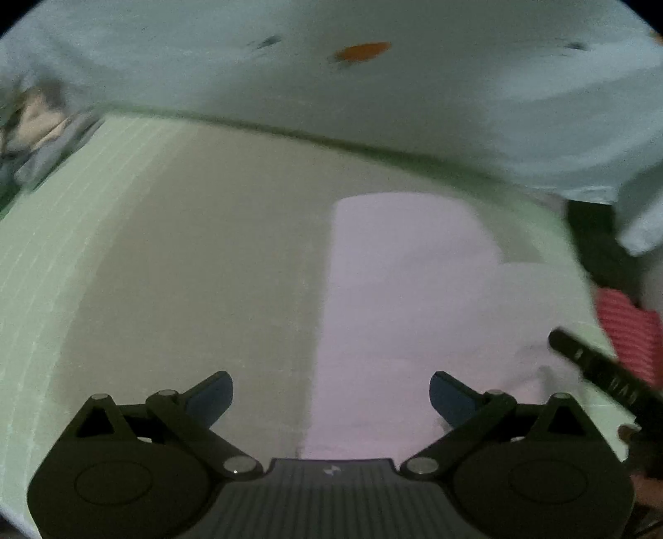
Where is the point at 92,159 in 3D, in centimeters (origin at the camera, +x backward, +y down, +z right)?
(-34.4, -20.6, -38.1)

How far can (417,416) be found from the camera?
9.76 inches

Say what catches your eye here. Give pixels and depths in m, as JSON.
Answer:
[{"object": "white garment", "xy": [410, 290], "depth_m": 0.319}]

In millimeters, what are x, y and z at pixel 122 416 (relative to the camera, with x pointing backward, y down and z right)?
(-68, 37, -61)

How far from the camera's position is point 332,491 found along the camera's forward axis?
0.050 metres

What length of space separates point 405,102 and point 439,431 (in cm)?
40.5

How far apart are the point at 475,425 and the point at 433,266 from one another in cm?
29.0

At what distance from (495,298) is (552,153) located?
0.295m

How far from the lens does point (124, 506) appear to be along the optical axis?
0.037m

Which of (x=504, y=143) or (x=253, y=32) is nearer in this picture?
(x=253, y=32)

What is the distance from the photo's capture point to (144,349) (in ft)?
0.755

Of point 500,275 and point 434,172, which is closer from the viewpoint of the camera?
point 500,275

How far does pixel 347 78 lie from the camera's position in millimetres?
341

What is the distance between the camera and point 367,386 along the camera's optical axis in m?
0.257

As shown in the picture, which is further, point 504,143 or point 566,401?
point 504,143

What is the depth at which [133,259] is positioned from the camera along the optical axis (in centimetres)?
27.5

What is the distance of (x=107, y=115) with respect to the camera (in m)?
0.394

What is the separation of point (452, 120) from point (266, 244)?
0.321 m
